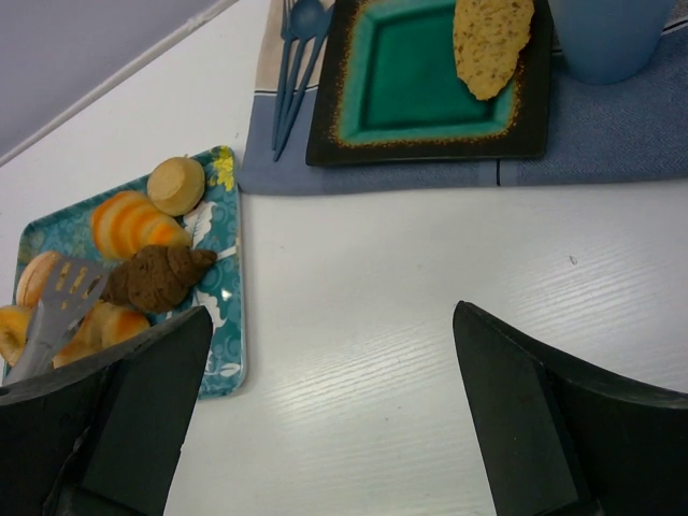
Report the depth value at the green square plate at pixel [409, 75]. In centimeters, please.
39
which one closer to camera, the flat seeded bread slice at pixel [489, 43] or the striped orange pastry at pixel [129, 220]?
flat seeded bread slice
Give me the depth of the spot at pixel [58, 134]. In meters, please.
0.64
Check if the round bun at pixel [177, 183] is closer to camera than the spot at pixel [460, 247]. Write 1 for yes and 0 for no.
0
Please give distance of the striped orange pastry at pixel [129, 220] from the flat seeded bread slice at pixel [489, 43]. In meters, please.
0.39
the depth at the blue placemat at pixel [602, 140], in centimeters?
30
